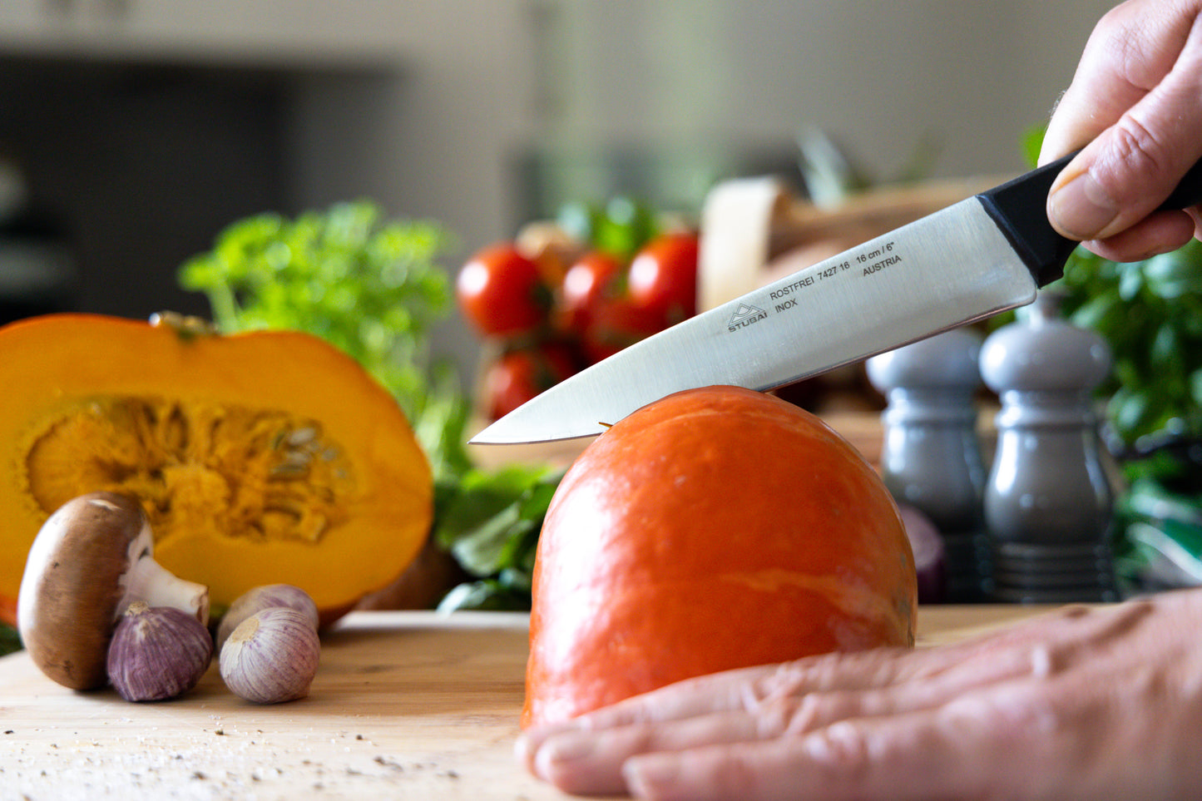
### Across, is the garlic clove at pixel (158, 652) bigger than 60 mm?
no

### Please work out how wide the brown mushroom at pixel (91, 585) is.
My estimate is 57 mm.

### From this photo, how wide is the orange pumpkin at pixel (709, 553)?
97 mm wide.

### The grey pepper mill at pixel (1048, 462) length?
Looks like 108 mm.

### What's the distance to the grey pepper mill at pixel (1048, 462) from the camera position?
Roughly 564 mm from the viewpoint.

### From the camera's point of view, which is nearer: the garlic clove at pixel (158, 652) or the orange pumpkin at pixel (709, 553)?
The orange pumpkin, I think.

